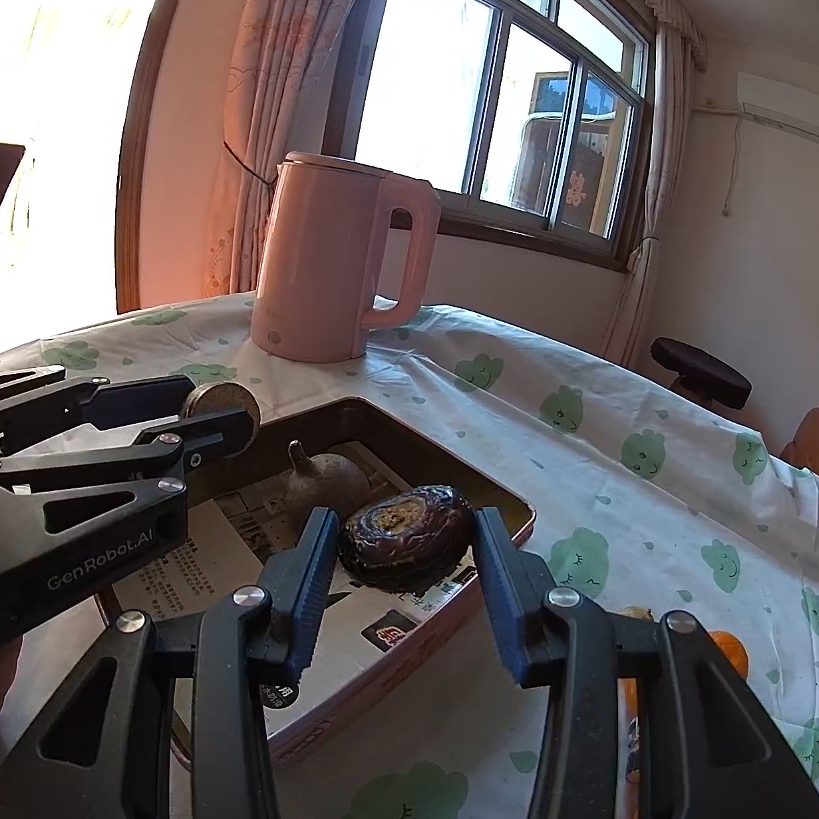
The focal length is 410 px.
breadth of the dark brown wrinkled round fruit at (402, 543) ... 4 centimetres
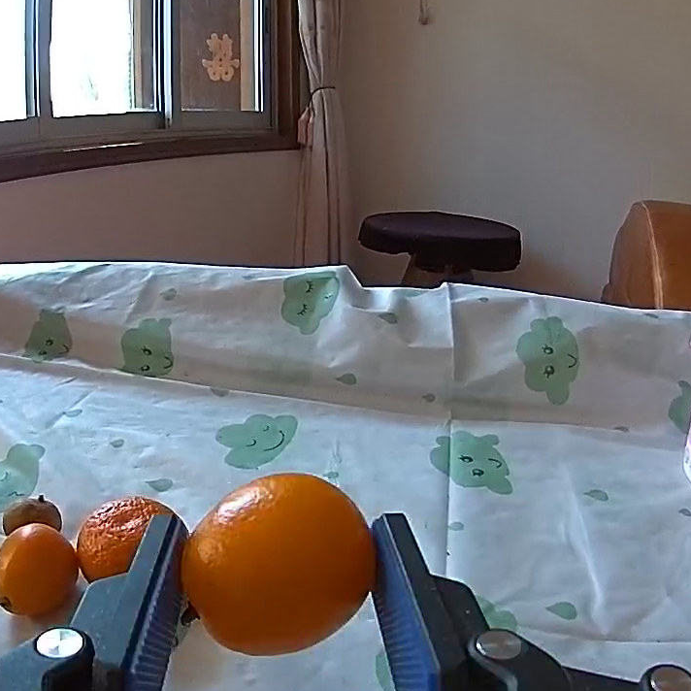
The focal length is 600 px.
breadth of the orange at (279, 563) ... 4 centimetres
